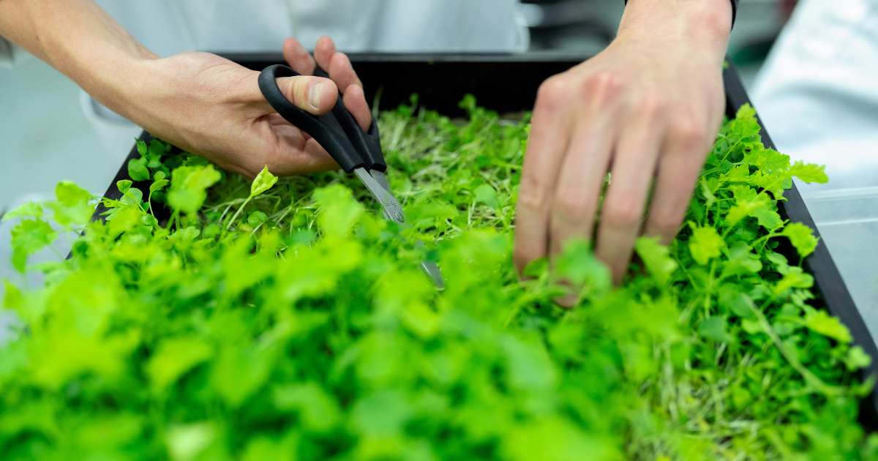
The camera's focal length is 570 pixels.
Tell me the distance from the viewpoint to the scissors. No need to be exact.
Answer: 0.35 m
